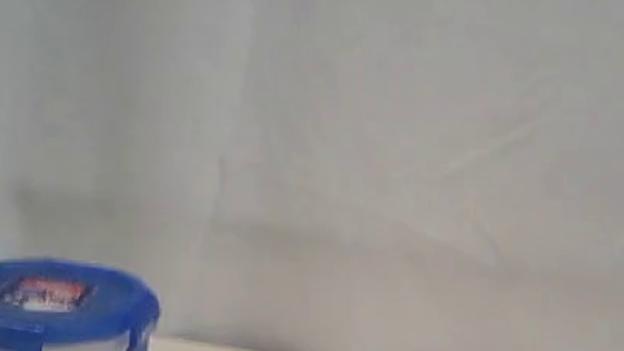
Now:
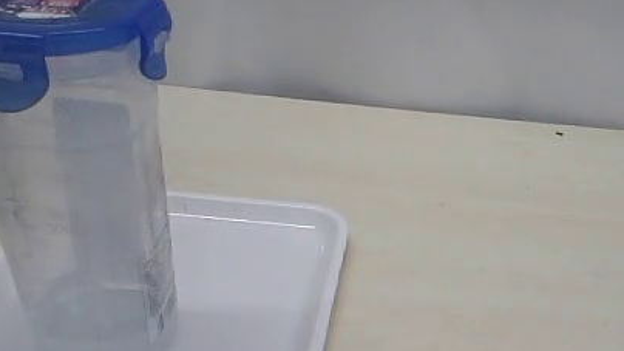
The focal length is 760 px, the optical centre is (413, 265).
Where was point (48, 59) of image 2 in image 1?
[44, 348]
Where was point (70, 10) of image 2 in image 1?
[71, 303]
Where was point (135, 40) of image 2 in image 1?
[125, 333]
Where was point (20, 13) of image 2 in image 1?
[26, 303]
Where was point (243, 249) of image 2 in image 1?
out of view
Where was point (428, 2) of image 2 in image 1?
[390, 277]
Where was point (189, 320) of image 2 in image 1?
out of view
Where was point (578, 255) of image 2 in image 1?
out of view
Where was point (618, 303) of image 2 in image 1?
out of view
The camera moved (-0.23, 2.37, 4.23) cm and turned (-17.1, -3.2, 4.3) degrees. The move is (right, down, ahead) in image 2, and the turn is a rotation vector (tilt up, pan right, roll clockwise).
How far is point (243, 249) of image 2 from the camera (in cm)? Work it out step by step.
Match in image 1: out of view, so can't triangulate
Depth ≈ 49.6 cm
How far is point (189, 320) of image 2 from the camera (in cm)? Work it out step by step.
Match in image 1: out of view, so can't triangulate
Depth ≈ 43.1 cm
